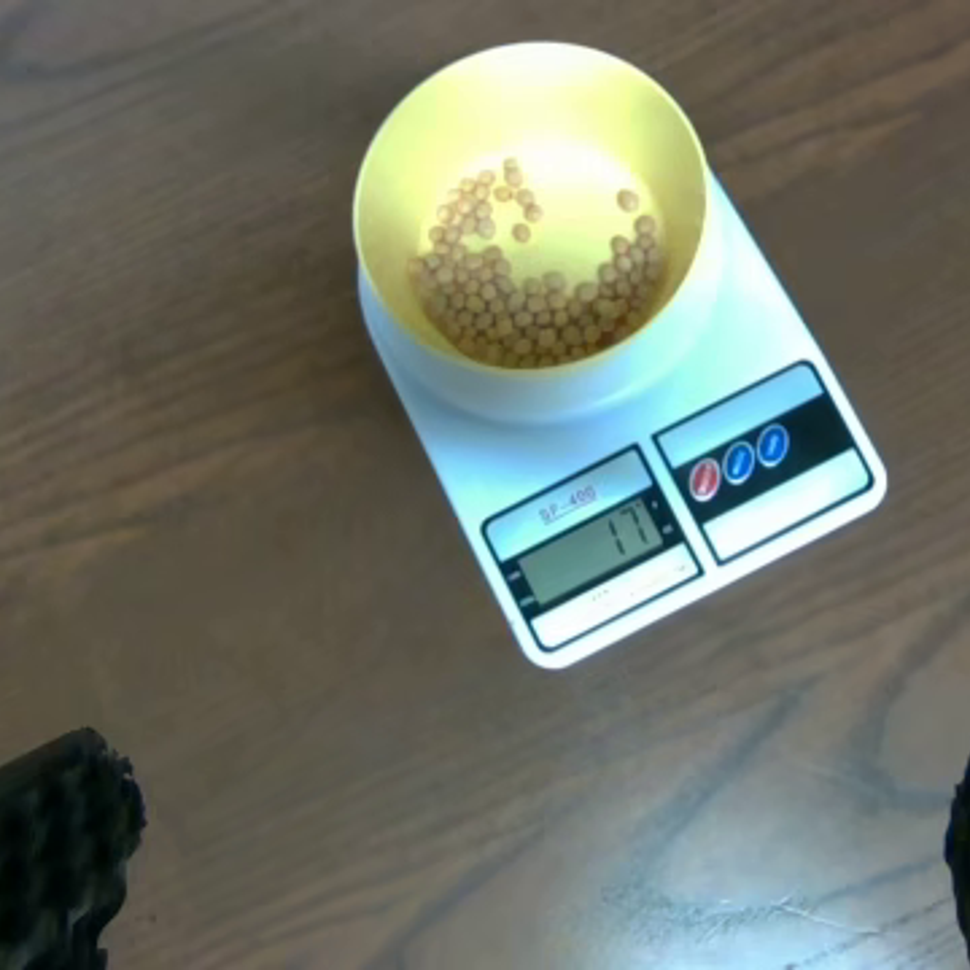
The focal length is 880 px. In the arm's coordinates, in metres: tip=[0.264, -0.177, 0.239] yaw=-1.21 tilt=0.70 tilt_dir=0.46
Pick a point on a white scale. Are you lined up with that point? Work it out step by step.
White scale: pixel (631, 502)
Going straight down, the gripper lands at: (598, 725)
Gap right in the picture ≈ 0.014 m
Gap up in the picture ≈ 0.081 m
Picture right, in the arm's axes = (cos(yaw), sin(yaw)) = (cos(-1.21), sin(-1.21)) = (0.353, -0.936)
Picture up, in the arm's axes = (-sin(yaw), cos(yaw)) = (0.936, 0.353)
Move = gap right · picture right + gap up · picture up = 0.014 · (0.353, -0.936) + 0.081 · (0.936, 0.353) = (0.081, 0.015) m
Target = tip + move = (0.264, -0.177) + (0.081, 0.015) = (0.345, -0.162) m
Length of the move = √(0.081² + 0.015²) = 0.082 m
Lined up (within 0.02 m)? 0.082 ≥ 0.02, so no
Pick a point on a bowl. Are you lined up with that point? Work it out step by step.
Bowl: pixel (553, 106)
Going straight down, the gripper lands at: (598, 725)
Gap right in the picture ≈ -0.013 m
Gap up in the picture ≈ 0.214 m
Picture right, in the arm's axes = (cos(yaw), sin(yaw)) = (cos(-1.21), sin(-1.21)) = (0.353, -0.936)
Picture up, in the arm's axes = (-sin(yaw), cos(yaw)) = (0.936, 0.353)
Move = gap right · picture right + gap up · picture up = -0.013 · (0.353, -0.936) + 0.214 · (0.936, 0.353) = (0.196, 0.088) m
Target = tip + move = (0.264, -0.177) + (0.196, 0.088) = (0.460, -0.089) m
Length of the move = √(0.196² + 0.088²) = 0.215 m
Lined up (within 0.02 m)? 0.215 ≥ 0.02, so no
